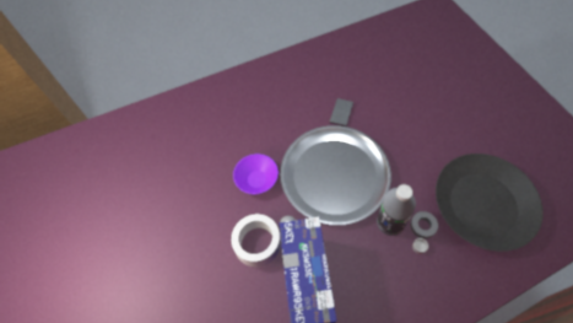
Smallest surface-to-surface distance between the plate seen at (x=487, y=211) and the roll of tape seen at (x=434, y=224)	0.7 in
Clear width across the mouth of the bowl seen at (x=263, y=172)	4.1 in
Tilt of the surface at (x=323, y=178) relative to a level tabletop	0 degrees
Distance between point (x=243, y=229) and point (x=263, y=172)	6.4 in
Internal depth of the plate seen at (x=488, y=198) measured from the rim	1.1 in
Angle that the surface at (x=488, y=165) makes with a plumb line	57 degrees
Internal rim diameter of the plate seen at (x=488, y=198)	9.6 in
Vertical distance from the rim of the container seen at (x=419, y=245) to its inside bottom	0.6 in
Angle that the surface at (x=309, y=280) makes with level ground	0 degrees
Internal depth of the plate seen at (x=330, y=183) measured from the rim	0.8 in
